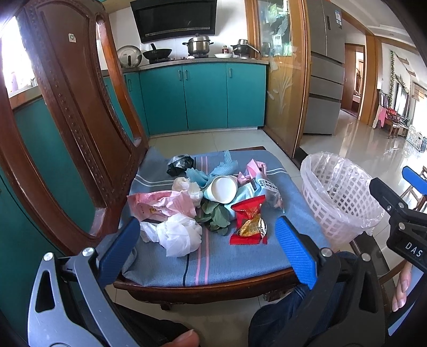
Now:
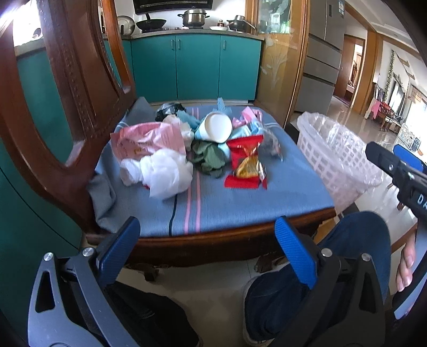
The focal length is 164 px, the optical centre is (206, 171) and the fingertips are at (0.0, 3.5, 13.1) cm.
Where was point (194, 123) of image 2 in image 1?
[203, 180]
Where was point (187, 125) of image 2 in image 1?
[196, 186]
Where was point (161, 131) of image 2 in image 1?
[173, 199]
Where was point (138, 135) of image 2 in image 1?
[153, 201]
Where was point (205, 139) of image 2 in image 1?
[213, 200]
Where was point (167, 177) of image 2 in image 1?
[180, 242]
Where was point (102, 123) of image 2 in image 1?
[118, 186]
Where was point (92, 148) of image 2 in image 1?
[113, 212]
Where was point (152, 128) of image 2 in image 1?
[164, 196]
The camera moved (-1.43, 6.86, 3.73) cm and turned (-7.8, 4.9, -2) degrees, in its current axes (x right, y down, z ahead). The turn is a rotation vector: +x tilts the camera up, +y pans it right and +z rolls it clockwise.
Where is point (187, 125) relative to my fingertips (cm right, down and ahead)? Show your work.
Match in image 1: (196, 186)
Lens distortion: small
Corrected for the turn = (196, 186) rotated by (7.8, -4.9, 2) degrees = (182, 163)
Disparity in y = 163 - 125 = 38 px
Pixels from centre = 163 - 171 = -8 px
Depth = (focal length · move down - pixels from centre · move ahead) / disparity = (164 · 6.86 - (-8) · 3.73) / 38 = (1125.04 - (-29.84)) / 38 = 1154.88 / 38 = 30.4 cm
Right of the camera ≈ -3.7 cm
Down from the camera ≈ -8.8 cm
From the fingertips = (right, down, depth) - fingertips = (-3.7, -8.8, 30.4) - (0.0, 3.5, 13.1) = (-3.7, -12.3, 17.3) cm
Between the fingers? no
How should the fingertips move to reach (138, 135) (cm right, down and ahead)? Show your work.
Match in image 1: (153, 201)
Lens distortion: too large to triangulate
Depth ≈ 24.2 cm
Right of the camera ≈ -10.9 cm
Down from the camera ≈ -5.8 cm
From the fingertips = (right, down, depth) - fingertips = (-10.9, -5.8, 24.2) - (0.0, 3.5, 13.1) = (-10.9, -9.3, 11.1) cm
Between the fingers? no
